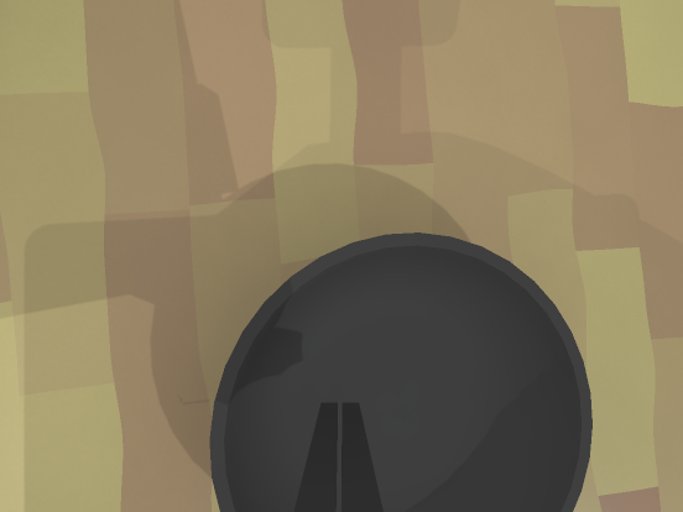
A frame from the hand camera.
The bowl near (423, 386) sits 0.150 m from the camera.
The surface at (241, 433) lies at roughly 0.131 m from the camera.
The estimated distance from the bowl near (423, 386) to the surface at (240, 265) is 0.057 m.
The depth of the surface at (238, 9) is 0.144 m.
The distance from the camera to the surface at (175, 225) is 0.141 m.
